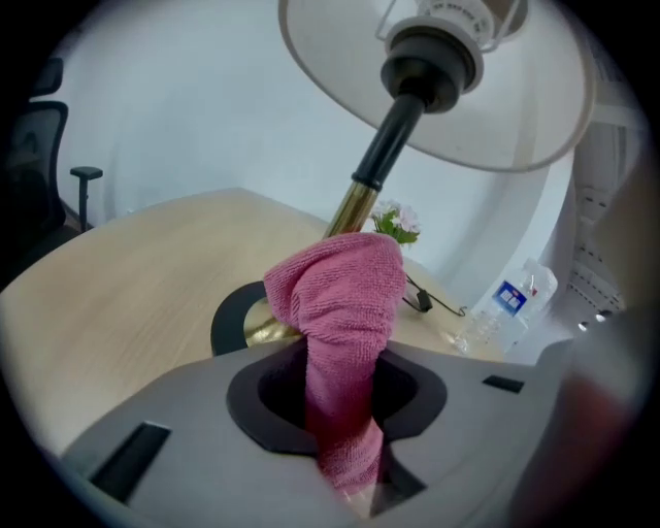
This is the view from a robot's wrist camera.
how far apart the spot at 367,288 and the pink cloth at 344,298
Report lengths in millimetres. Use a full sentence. The distance separating the spot at 367,288 and the pink cloth at 344,298 is roughly 13 millimetres.
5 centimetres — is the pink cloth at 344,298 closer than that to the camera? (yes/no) No
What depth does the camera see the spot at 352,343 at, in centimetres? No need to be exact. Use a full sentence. Seen from the camera, the spot at 352,343 lies at a depth of 7 centimetres.
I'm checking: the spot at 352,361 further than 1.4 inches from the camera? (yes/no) Yes
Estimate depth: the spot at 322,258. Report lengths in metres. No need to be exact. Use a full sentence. From where the picture was taken, the spot at 322,258 is about 0.09 metres away.
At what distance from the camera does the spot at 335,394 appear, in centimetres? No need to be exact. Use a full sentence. The distance from the camera to the spot at 335,394 is 7 centimetres.
